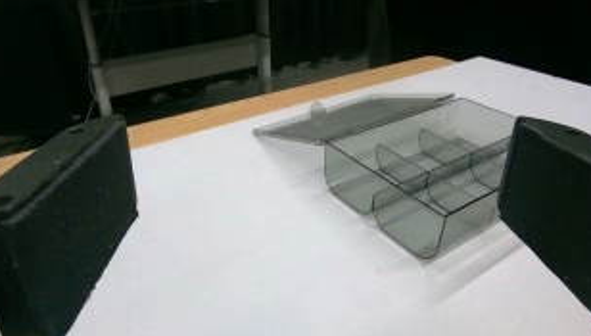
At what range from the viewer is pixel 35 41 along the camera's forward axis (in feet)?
5.288

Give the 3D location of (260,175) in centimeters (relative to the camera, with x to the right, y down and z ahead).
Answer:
(-3.3, 0.7, 38.9)

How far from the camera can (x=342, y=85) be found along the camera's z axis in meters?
0.629

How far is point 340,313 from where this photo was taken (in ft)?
0.833

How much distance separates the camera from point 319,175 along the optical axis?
0.389 m

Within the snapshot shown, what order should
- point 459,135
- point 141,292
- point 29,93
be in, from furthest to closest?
point 29,93, point 459,135, point 141,292

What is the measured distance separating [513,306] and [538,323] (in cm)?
1.6

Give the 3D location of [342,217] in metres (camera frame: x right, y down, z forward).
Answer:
(0.037, 0.039, 0.335)

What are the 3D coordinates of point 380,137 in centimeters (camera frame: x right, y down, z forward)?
(7.8, -2.9, 38.5)

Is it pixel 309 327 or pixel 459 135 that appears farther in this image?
pixel 459 135

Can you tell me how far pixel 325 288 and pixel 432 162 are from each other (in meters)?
0.189

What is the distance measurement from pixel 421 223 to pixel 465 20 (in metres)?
0.946

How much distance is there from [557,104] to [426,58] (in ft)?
0.860

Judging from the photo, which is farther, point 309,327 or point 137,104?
point 137,104

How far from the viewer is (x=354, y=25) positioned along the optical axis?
264.6cm

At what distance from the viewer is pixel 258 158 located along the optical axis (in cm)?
41.5

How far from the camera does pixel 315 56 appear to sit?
262.5cm

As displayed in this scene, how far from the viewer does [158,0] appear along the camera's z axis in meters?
1.935

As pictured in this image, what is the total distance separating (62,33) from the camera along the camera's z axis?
1.648 meters

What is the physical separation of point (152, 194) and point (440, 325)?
0.247 metres

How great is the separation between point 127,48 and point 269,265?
1.974 metres

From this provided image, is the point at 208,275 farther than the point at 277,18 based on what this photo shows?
No

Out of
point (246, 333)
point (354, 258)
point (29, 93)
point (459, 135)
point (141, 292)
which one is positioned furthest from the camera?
point (29, 93)
